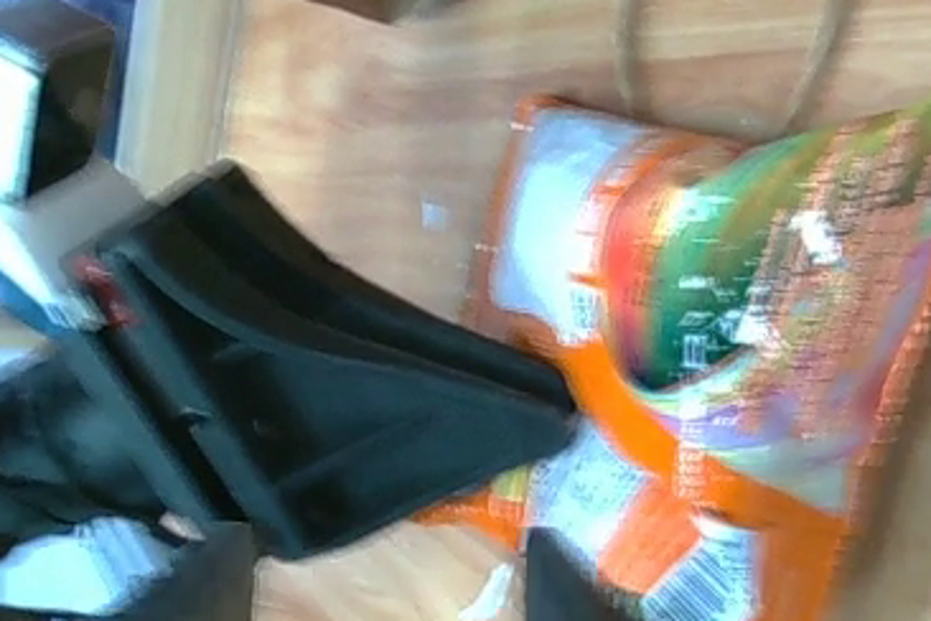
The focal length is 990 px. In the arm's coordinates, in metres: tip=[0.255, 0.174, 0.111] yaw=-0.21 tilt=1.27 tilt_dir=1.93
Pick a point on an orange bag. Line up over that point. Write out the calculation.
Orange bag: pixel (736, 304)
Going straight down, the gripper lands at: (709, 539)
Gap right in the image: about 0.013 m
Gap up in the image: about 0.042 m
Image right, in the arm's axes = (cos(yaw), sin(yaw)) = (cos(-0.21), sin(-0.21)) = (0.978, -0.208)
Image up, in the arm's axes = (-sin(yaw), cos(yaw)) = (0.208, 0.978)
Move = gap right * image right + gap up * image up = 0.013 * (0.978, -0.208) + 0.042 * (0.208, 0.978) = (0.021, 0.038) m
Target = tip + move = (0.255, 0.174) + (0.021, 0.038) = (0.276, 0.212) m
Length of the move = sqrt(0.021^2 + 0.038^2) = 0.043 m
Lined up before moving (within 0.02 m)? 0.043 >= 0.02, so no
